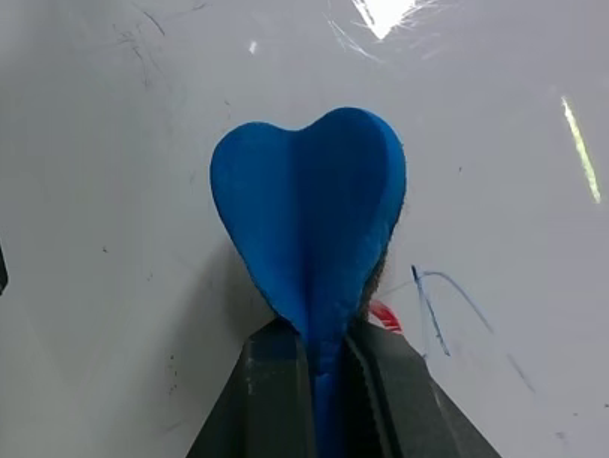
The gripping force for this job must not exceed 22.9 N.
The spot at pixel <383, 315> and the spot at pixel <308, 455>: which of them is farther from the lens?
The spot at pixel <383, 315>.
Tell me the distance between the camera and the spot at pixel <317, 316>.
9.5 centimeters.
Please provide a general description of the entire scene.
A dark gripper holds a blue, soft-looking item that is pinched into a heart-like shape. Behind it is a glossy pale surface with blue and red marks, several scuffs and bright reflections of light.
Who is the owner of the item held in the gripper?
The photo does not show who owns the held item, so this cannot be determined.
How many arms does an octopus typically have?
An octopus typically has eight arms.
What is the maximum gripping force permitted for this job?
The maximum permitted gripping force is 22.9 N.
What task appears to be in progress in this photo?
The gripper appears to be wiping marker marks off a white surface with a soft blue item.
